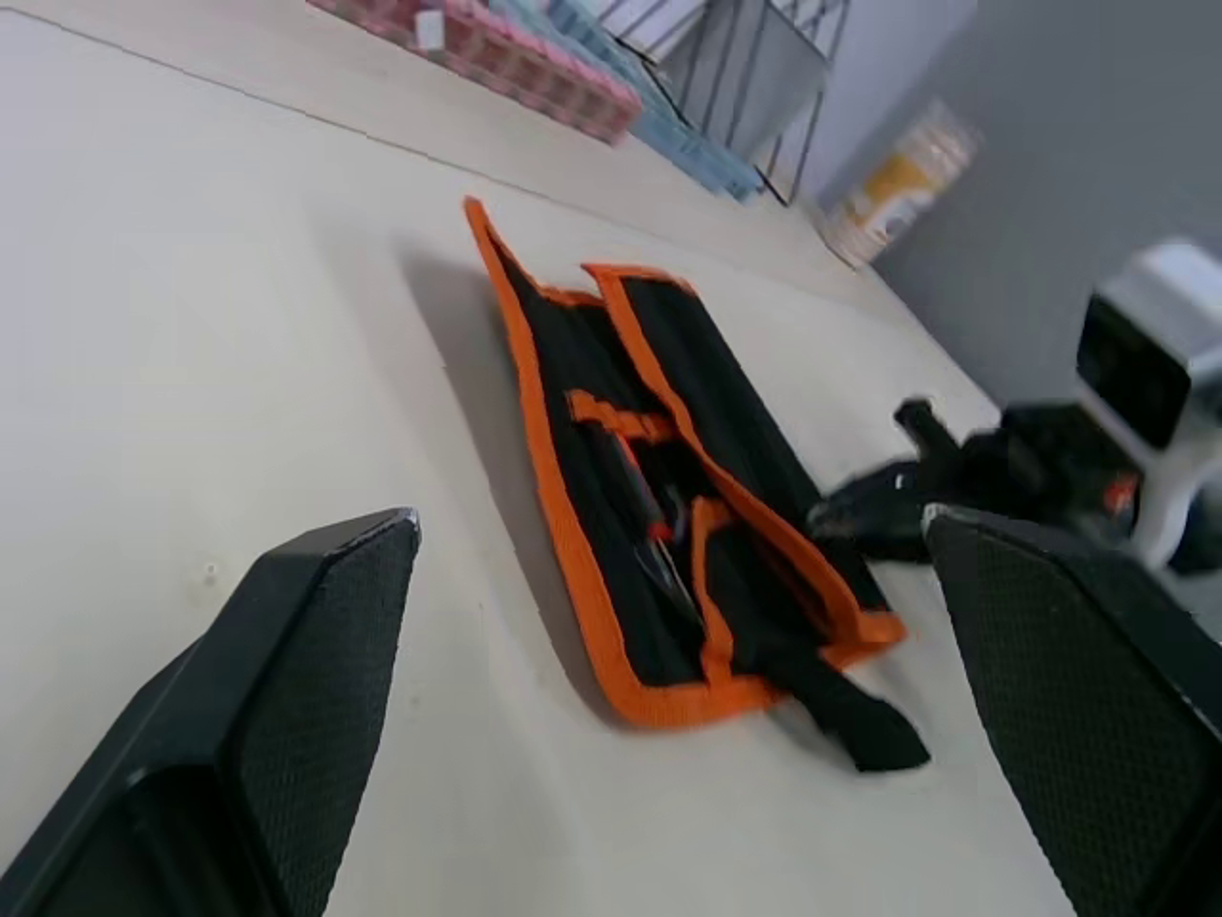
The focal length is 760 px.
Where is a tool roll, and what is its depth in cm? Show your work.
Position in the image: (676, 491)
Edge pixels: (466, 200), (778, 697)
Apparent span = √((778 − 466)² + (697 − 200)²) = 587 px
Real span ≈ 18.1 cm
Distance from the camera = focal length × real span / apparent span = 760 × 18.1 / 587 = 23.4 cm
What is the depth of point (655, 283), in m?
0.31
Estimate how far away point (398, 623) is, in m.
0.10
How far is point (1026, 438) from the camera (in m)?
0.24
